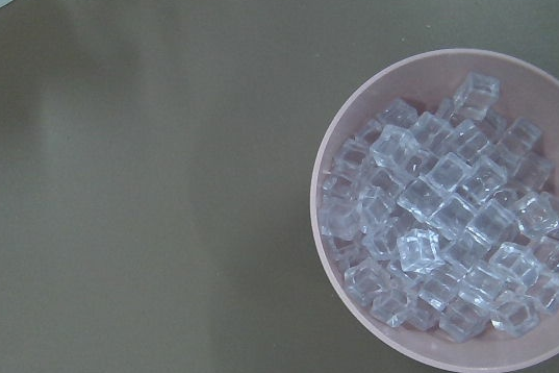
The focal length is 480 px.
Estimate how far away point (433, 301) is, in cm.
32.2
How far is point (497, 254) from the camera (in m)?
0.323
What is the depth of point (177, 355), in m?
0.363
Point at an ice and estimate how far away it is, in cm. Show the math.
Location: (417, 246)
Opposite edges: (414, 230), (424, 273)
Size in pixels = sqrt((424 - 414)^2 + (273 - 230)^2) = 44 px
Physical size ≈ 3.0 cm
Depth = focal length * physical size / size in pixels = 480 * 3.0 / 44 = 32.7 cm
